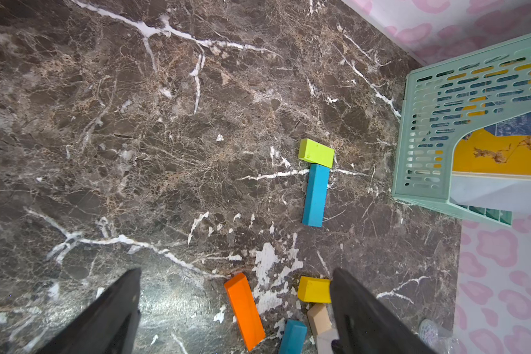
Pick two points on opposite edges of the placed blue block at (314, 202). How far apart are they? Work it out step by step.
Actual size: about 8.9 cm
Edge pixels: (311, 225), (320, 165)
Size in the image = sqrt((320 - 311)^2 + (225 - 165)^2) = 61 px
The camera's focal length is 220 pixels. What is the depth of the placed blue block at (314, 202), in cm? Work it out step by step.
Depth = focal length * actual size / size in the image = 220 * 8.9 / 61 = 32.1 cm
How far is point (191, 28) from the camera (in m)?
0.27
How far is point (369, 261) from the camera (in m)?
0.42
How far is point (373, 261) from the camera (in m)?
0.43
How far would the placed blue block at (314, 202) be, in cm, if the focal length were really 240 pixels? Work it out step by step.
Depth = focal length * actual size / size in the image = 240 * 8.9 / 61 = 35.0 cm
